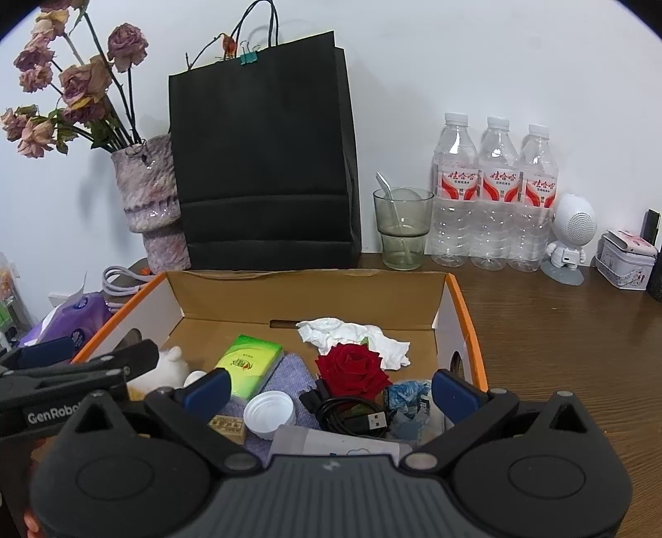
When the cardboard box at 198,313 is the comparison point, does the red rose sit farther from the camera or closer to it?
closer
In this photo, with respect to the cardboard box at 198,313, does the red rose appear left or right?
right
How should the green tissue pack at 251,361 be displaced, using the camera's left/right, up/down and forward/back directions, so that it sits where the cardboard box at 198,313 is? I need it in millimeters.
left: 97 mm / up: 38 mm / forward: 98 mm
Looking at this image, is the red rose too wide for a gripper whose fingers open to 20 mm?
yes
